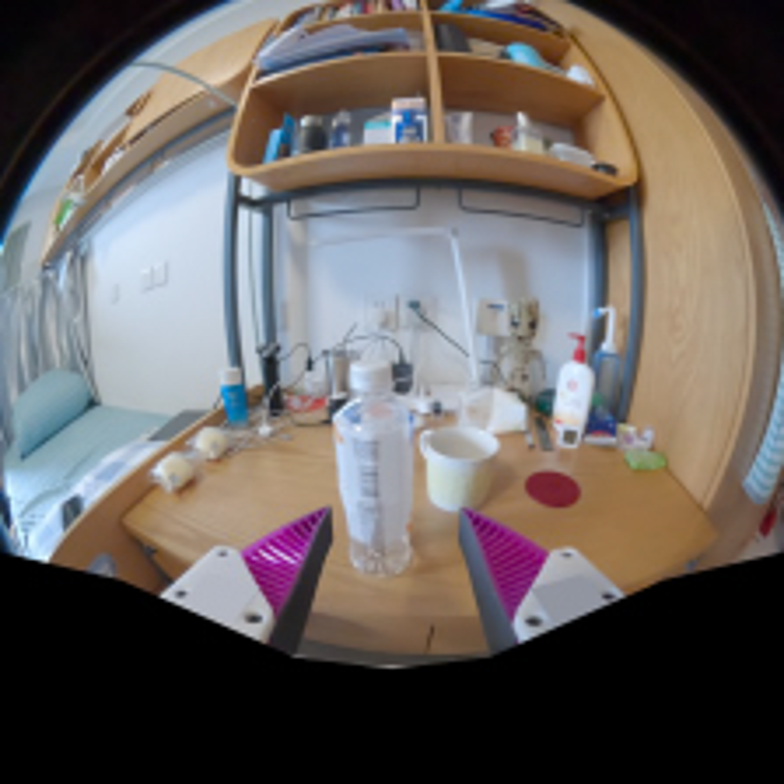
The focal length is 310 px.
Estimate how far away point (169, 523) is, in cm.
29.3
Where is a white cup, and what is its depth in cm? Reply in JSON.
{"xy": [460, 467], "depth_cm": 31.8}
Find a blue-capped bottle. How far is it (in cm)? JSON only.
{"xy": [236, 397], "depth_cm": 52.6}
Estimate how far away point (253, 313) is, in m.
0.74
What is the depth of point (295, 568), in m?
0.09
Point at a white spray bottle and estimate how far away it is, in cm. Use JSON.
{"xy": [572, 386], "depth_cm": 49.1}
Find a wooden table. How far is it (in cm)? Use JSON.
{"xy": [218, 512], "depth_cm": 33.2}
